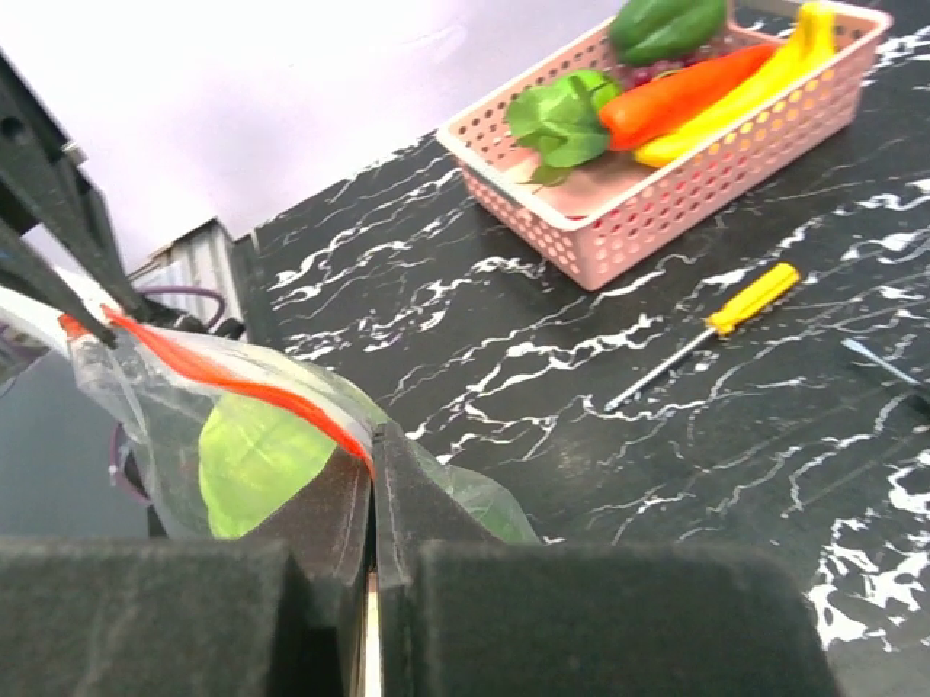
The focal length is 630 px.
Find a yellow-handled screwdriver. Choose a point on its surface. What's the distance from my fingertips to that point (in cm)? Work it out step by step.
Where the fingertips would meet: at (373, 435), depth ≈ 14.9 cm
Yellow-handled screwdriver: at (767, 289), depth ≈ 43.5 cm
Forward = object depth − fingertip depth = 43.5 − 14.9 = 28.6 cm
Right of the fingertips ≈ 27.0 cm
Down from the fingertips ≈ -6.4 cm
Total distance = √(forward² + right² + down²) = √(28.6² + 27.0² + (-6.4)²) = 39.8 cm
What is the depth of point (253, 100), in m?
0.701
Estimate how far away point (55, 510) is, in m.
0.586
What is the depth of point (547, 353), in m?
0.490
